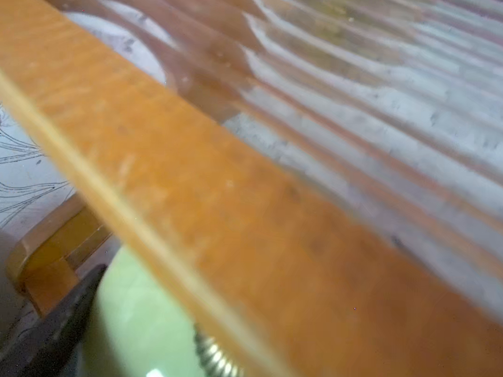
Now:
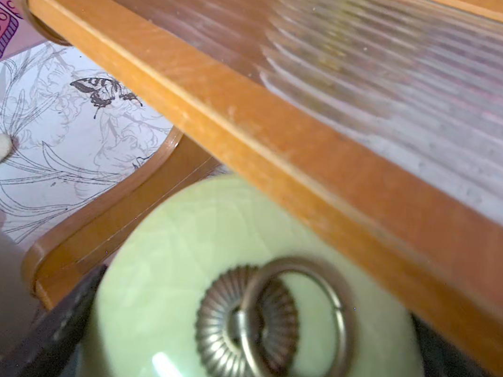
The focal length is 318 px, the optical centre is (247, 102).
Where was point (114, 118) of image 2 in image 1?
hidden
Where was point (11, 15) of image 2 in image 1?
out of view
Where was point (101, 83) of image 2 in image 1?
hidden
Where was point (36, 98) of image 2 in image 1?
hidden
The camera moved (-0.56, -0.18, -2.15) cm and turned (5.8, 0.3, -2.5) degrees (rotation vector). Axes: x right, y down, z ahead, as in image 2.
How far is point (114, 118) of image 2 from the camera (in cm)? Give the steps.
Match in image 1: hidden, so can't triangulate
Depth ≈ 31.1 cm
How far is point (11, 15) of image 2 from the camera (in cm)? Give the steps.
Match in image 1: out of view, so can't triangulate
Depth ≈ 43.6 cm
